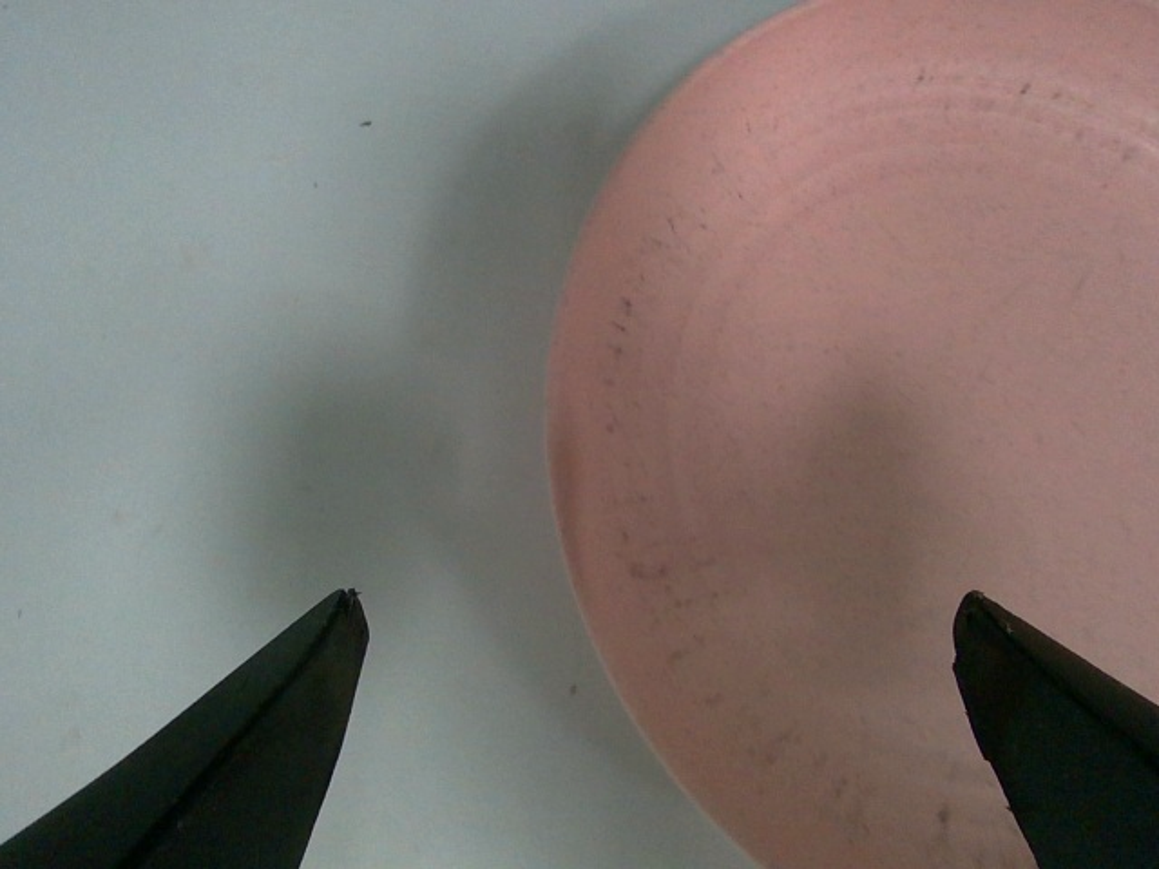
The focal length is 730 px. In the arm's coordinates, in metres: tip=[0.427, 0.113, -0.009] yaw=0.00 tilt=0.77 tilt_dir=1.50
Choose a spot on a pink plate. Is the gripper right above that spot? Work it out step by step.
Pink plate: at (870, 417)
Where the gripper would land: (603, 605)
Gap right in the image ≈ 0.063 m
Gap up in the image ≈ 0.044 m
Image right, in the arm's axes = (cos(yaw), sin(yaw)) = (cos(0.00), sin(0.00)) = (1.000, 0.000)
Image up, in the arm's axes = (-sin(yaw), cos(yaw)) = (0.000, 1.000)
Move = gap right · image right + gap up · image up = 0.063 · (1.000, 0.000) + 0.044 · (0.000, 1.000) = (0.063, 0.044) m
Target = tip + move = (0.427, 0.113) + (0.063, 0.044) = (0.490, 0.157) m
Distance to move = √(0.063² + 0.044²) = 0.077 m
Lined up (within 0.02 m)? 0.077 ≥ 0.02, so no
